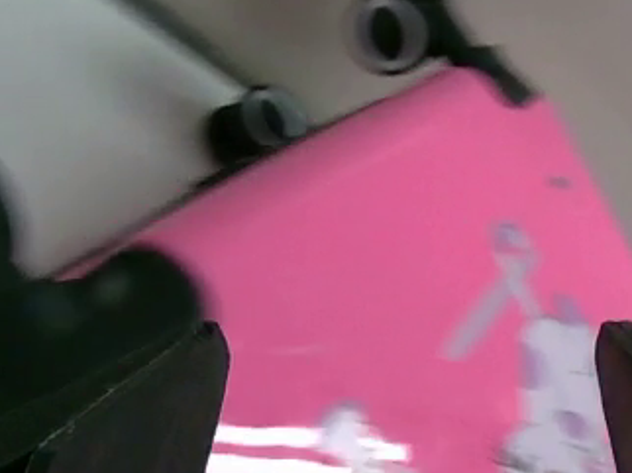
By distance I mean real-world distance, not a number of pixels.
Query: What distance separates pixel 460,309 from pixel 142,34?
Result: Going straight from pixel 460,309 to pixel 142,34 covers 345 millimeters.
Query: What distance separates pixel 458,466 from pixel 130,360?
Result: Going straight from pixel 458,466 to pixel 130,360 covers 210 millimeters.
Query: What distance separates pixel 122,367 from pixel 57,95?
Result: Going straight from pixel 122,367 to pixel 57,95 covers 408 millimeters.
